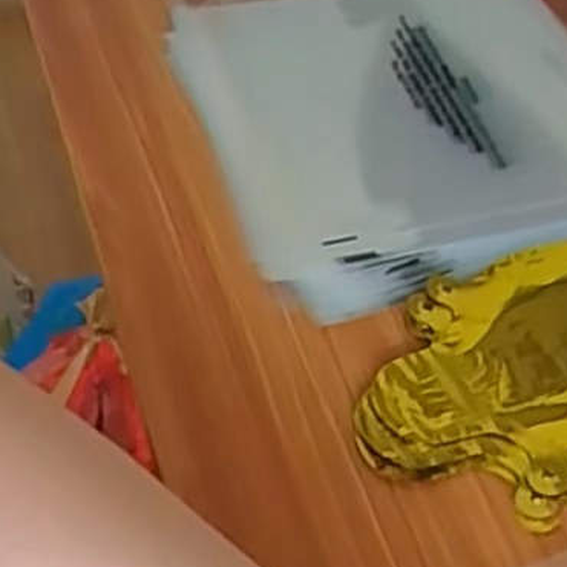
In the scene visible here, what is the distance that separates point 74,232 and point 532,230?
1.423 m

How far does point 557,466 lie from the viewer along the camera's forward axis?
370 mm

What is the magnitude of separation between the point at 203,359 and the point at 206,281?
36 mm

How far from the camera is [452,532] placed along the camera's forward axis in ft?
1.169

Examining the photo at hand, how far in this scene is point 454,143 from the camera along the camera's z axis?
0.479 meters

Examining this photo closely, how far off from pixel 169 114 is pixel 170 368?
14.1 centimetres

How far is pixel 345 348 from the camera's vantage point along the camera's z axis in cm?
40.7

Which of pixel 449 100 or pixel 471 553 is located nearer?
pixel 471 553

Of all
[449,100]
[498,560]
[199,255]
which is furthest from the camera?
[449,100]

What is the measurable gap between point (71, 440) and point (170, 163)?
186 mm

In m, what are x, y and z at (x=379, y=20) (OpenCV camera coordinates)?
(0.051, -0.141, 0.529)

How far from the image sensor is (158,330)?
1.402 ft

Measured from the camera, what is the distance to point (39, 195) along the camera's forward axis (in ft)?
5.807

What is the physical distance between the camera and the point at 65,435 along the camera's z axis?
0.318 meters

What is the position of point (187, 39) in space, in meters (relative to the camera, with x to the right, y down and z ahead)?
(-0.051, -0.130, 0.529)

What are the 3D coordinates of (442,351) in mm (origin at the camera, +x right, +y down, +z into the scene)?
(64, 27, 402)

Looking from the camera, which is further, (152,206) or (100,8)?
(100,8)

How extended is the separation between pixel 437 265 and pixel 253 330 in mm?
85

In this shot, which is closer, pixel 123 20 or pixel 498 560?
pixel 498 560

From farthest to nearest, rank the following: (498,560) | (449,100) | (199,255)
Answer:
(449,100), (199,255), (498,560)

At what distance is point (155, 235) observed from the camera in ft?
1.470

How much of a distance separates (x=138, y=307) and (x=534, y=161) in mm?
197

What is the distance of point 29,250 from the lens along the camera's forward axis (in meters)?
1.823
